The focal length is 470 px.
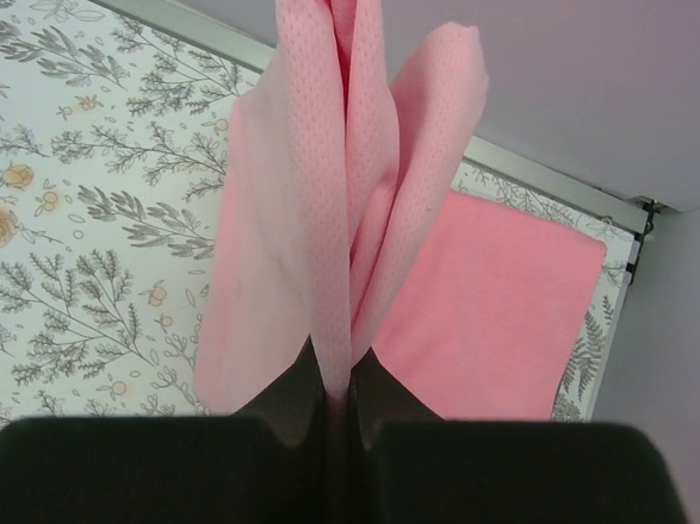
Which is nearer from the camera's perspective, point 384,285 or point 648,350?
point 384,285

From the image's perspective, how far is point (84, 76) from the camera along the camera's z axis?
33.7cm

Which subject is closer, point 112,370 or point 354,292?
point 354,292

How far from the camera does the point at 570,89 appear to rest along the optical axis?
0.311 meters

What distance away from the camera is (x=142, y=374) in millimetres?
319

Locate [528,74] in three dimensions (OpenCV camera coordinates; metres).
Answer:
(0.118, -0.123, 0.311)

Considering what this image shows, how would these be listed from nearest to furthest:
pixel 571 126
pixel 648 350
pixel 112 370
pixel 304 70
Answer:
pixel 304 70, pixel 112 370, pixel 571 126, pixel 648 350

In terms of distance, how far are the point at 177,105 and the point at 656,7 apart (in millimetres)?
301

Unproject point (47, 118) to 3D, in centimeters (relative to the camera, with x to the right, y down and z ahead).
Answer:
(-21.5, -10.2, 32.9)

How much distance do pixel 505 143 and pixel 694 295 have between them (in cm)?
19.1

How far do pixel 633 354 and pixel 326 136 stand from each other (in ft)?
1.360

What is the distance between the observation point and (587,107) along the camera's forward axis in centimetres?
32.3

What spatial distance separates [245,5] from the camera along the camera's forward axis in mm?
339

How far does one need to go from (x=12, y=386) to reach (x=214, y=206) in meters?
0.180

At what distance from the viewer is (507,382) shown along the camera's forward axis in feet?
1.051

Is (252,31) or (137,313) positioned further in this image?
(252,31)

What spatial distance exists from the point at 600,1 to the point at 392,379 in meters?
0.241

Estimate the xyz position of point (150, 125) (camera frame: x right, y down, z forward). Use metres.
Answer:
(-0.146, -0.100, 0.341)

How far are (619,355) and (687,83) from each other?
240mm

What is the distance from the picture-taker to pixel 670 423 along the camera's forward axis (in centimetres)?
34.3

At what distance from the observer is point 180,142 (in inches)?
13.52

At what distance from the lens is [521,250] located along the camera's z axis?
0.339m

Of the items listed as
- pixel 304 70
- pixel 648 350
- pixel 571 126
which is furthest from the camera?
pixel 648 350
